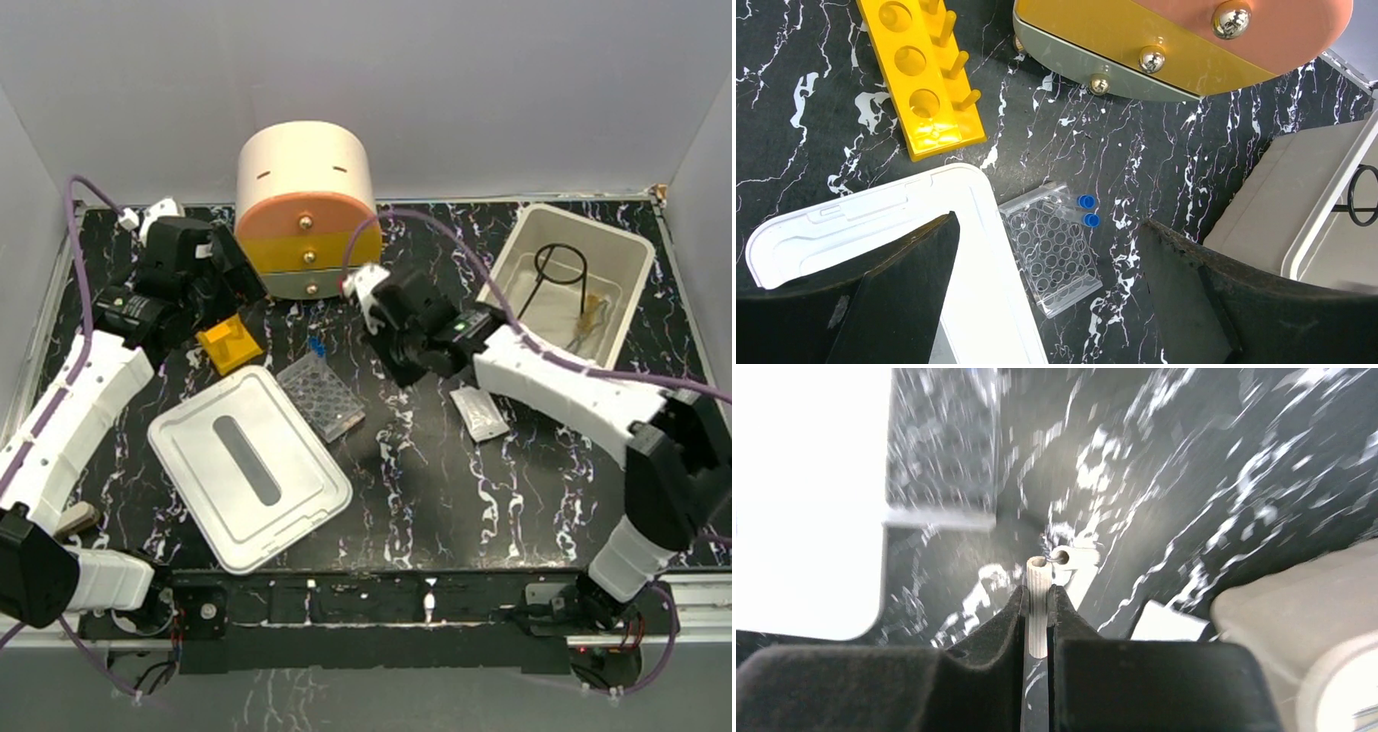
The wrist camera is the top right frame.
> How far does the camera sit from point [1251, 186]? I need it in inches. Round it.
19 in.
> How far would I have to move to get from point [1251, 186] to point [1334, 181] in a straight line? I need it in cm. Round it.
11 cm.
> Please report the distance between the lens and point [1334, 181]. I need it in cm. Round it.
38 cm.
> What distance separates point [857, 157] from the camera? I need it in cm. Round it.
31 cm.
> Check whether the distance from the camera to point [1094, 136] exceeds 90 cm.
Nope.
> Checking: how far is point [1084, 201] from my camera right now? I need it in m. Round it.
0.31 m.
